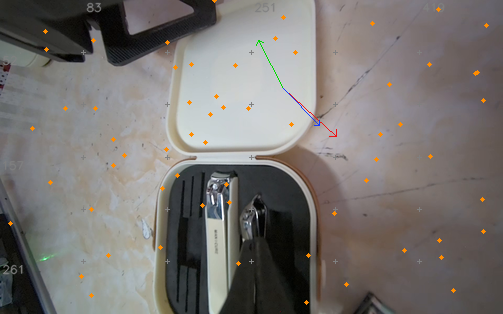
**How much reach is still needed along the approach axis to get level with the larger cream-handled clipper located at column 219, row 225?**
0.4 inches

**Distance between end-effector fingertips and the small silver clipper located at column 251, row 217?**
0.7 inches

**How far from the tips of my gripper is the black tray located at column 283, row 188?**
1.5 inches

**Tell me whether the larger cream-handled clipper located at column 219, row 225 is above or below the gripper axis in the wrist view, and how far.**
0.4 inches up

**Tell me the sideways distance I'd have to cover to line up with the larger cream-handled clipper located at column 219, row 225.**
0.7 inches left

